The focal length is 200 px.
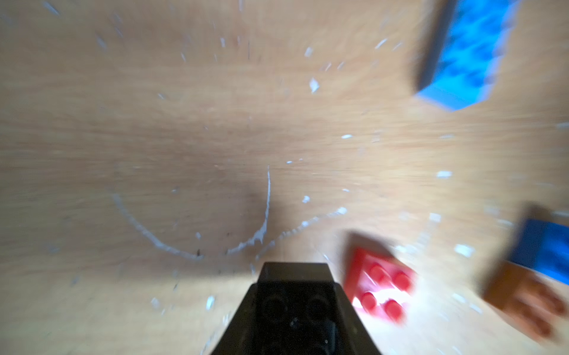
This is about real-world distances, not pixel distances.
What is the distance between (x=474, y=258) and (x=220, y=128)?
0.657 ft

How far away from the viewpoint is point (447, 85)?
123mm

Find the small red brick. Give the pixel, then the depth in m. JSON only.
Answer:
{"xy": [380, 288], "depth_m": 0.121}

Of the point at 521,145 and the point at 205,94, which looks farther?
the point at 521,145

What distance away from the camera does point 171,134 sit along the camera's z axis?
127mm

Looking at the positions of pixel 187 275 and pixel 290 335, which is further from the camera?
pixel 187 275

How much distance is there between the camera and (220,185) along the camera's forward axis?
0.425ft

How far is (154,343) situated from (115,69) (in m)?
0.163

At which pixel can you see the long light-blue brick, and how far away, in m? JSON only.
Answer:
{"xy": [468, 55], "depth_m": 0.123}

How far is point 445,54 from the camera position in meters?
0.122

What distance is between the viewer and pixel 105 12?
0.123m

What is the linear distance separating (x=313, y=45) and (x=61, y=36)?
15.5 cm

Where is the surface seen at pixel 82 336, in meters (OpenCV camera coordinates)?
(-0.129, 0.091, 0.123)

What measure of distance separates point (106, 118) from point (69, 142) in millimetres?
25

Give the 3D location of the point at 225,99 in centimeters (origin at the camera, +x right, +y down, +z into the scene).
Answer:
(-4.2, -4.9, 12.9)

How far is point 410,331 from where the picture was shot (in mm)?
142

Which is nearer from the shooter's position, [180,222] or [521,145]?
[180,222]

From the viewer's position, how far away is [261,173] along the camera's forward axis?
13.2cm

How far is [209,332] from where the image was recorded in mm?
130
